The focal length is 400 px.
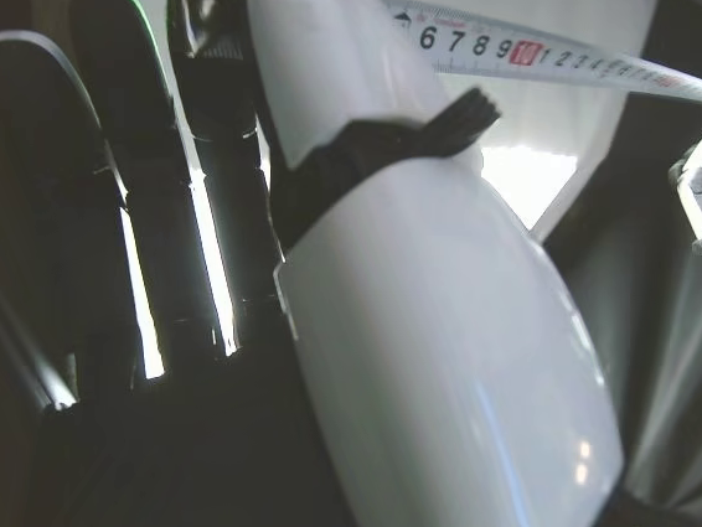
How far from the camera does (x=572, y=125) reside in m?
0.496

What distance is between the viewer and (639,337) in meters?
0.733

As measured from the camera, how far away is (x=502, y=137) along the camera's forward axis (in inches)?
17.23

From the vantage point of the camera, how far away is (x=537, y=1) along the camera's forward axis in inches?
15.24

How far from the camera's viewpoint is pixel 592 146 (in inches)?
21.46
